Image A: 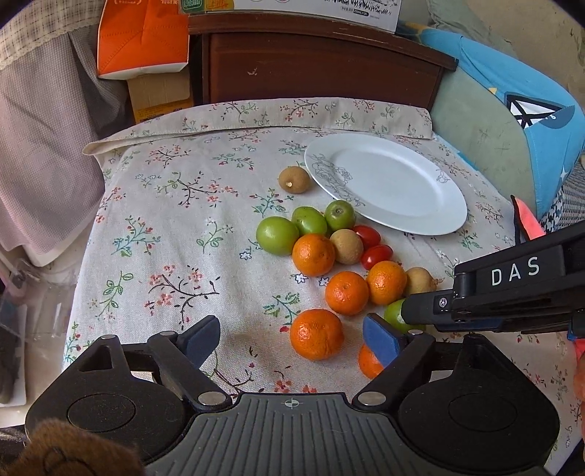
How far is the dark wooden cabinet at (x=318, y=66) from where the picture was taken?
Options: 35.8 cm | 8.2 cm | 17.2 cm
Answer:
35.8 cm
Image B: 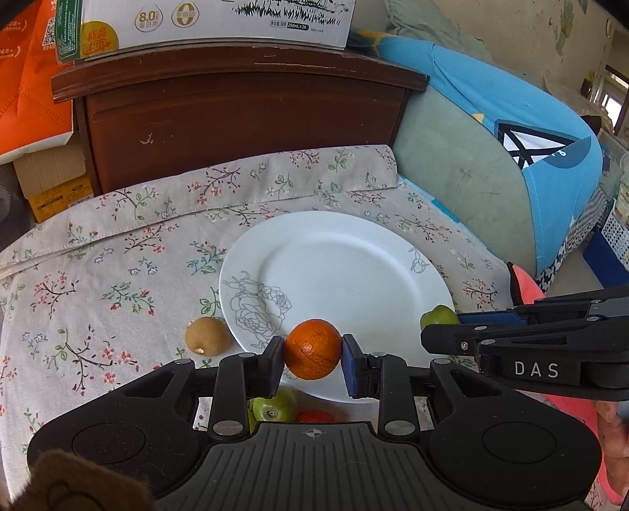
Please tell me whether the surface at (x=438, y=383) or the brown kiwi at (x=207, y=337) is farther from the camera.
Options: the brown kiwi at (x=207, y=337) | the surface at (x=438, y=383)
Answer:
the brown kiwi at (x=207, y=337)
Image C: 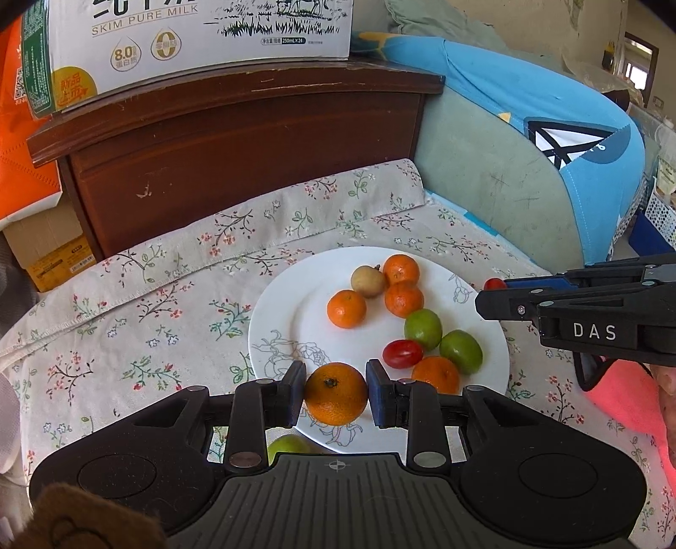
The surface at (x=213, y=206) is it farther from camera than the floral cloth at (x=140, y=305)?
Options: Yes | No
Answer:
Yes
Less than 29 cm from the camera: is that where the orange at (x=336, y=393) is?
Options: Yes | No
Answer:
Yes
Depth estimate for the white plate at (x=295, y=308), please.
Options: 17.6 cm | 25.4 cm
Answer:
25.4 cm
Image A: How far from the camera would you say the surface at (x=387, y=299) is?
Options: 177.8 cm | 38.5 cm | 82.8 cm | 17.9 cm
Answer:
17.9 cm
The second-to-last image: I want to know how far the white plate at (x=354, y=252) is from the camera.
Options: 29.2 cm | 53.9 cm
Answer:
29.2 cm
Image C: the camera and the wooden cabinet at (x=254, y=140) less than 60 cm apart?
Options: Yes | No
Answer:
Yes
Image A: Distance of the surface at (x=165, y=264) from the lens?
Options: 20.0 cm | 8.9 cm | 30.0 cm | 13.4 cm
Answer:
20.0 cm
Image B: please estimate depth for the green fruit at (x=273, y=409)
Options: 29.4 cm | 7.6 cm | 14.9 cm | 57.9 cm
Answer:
14.9 cm
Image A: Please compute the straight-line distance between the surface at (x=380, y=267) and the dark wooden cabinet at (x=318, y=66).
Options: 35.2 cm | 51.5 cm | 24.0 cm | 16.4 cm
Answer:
35.2 cm
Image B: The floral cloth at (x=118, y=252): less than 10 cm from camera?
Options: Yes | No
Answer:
No
